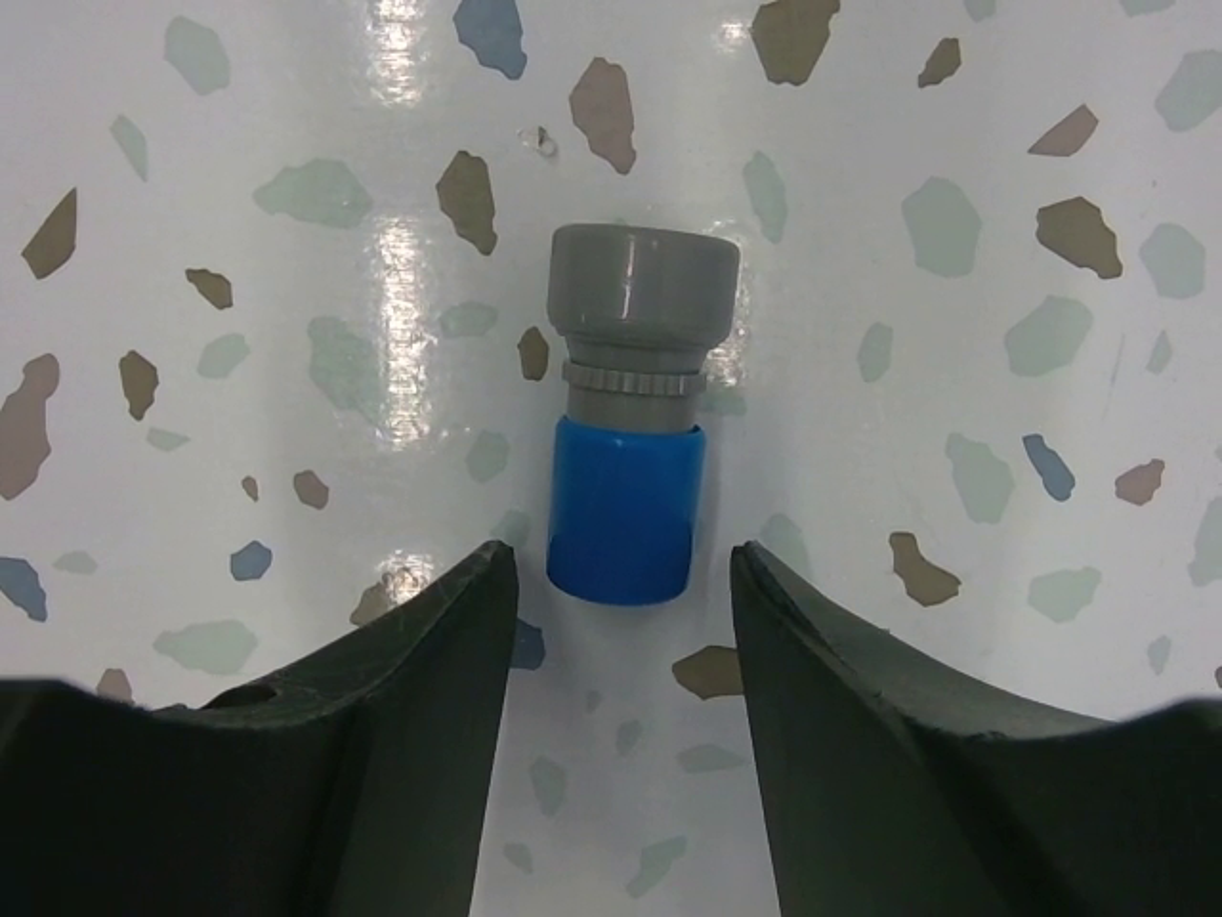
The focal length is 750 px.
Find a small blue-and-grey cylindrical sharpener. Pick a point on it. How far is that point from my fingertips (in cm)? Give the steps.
Where the fingertips would meet: at (619, 560), depth ≈ 14.9 cm
Small blue-and-grey cylindrical sharpener: at (638, 297), depth ≈ 11.8 cm
Ahead = object depth − fingertip depth = 11.8 − 14.9 = -3.1 cm
Right of the fingertips ≈ 0.3 cm
Down from the fingertips ≈ -4.5 cm
Total distance = √(ahead² + right² + down²) = √((-3.1)² + 0.3² + (-4.5)²) = 5.5 cm
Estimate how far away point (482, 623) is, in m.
0.119
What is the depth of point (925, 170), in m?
0.145
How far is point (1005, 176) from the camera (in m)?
0.146
